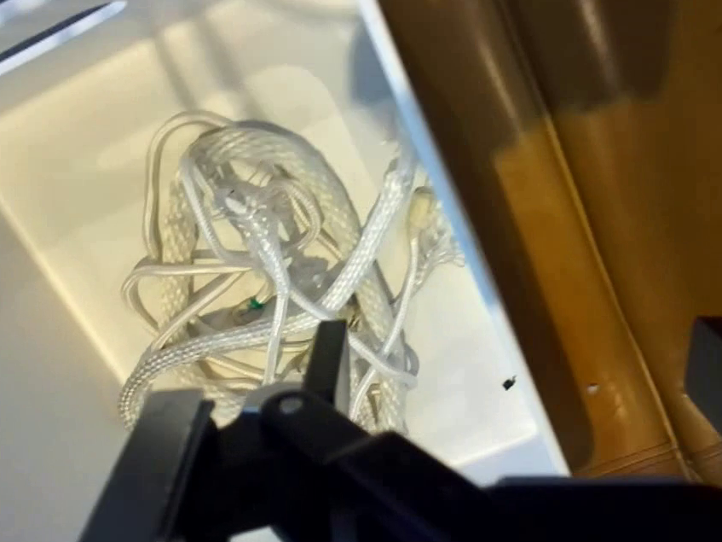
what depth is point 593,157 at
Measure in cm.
38 cm

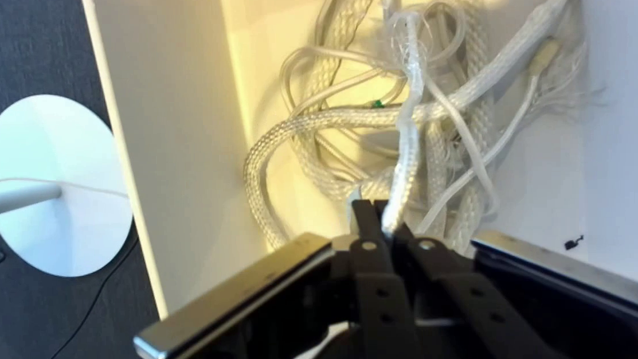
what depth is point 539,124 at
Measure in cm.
33 cm

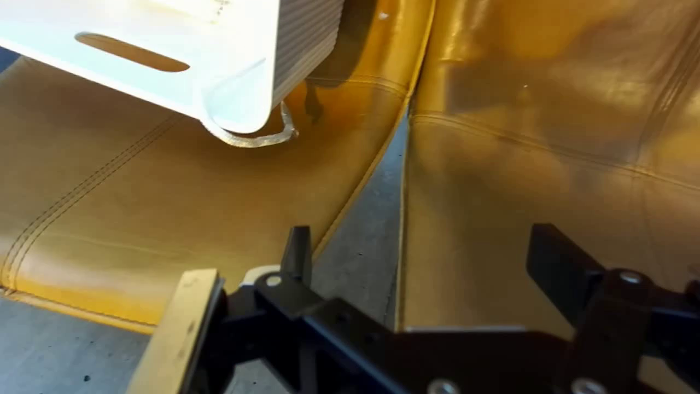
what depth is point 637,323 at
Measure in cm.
9 cm

